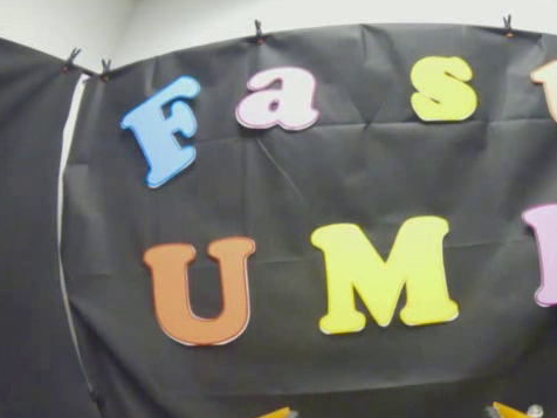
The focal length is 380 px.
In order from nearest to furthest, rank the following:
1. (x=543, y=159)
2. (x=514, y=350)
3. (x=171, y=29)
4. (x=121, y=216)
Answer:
(x=514, y=350) → (x=543, y=159) → (x=121, y=216) → (x=171, y=29)

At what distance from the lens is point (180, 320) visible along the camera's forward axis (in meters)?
0.973

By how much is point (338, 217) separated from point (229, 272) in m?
0.330

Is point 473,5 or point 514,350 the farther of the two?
point 473,5

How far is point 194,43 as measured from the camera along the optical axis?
1.375 meters

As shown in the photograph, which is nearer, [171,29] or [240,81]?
[240,81]

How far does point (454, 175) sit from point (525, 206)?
0.226m

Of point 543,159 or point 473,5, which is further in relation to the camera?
point 473,5

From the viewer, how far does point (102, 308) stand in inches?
39.84

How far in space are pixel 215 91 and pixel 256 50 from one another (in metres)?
0.232

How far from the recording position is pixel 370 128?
1.076 metres

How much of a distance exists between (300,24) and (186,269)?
1058 millimetres

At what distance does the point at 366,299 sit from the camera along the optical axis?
0.904m

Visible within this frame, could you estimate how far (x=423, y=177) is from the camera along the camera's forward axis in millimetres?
993

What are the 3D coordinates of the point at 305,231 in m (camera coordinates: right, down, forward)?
(0.071, 0.066, 1.002)

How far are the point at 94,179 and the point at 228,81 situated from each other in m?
0.567

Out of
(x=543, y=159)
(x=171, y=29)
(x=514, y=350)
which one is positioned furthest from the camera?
(x=171, y=29)

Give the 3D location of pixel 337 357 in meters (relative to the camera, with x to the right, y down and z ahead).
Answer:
(0.131, 0.411, 0.859)

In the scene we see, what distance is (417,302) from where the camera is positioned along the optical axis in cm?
87.1

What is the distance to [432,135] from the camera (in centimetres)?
103.0

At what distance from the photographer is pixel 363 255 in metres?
0.947

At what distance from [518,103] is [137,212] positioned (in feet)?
4.045

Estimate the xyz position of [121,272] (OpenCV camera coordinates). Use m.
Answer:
(-0.477, 0.184, 1.061)
